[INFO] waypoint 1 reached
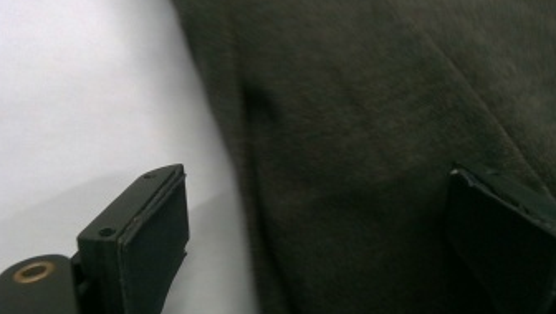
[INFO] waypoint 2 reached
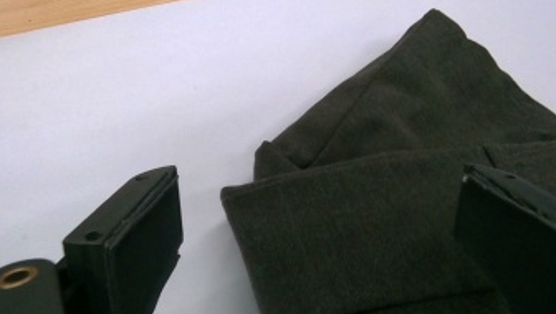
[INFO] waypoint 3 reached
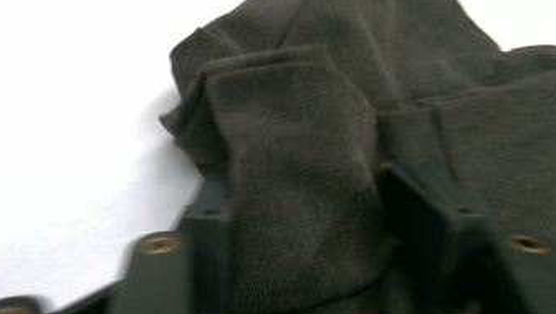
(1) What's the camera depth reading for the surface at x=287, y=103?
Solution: 0.103 m.
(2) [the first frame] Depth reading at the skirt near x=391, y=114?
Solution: 0.126 m.
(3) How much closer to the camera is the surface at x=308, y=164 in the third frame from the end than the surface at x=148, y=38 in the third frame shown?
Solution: 0.038 m.
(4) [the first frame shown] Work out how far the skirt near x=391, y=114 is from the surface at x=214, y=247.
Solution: 0.080 m.
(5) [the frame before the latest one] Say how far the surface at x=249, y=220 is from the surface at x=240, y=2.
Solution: 0.219 m.
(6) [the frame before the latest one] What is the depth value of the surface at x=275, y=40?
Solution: 0.262 m.
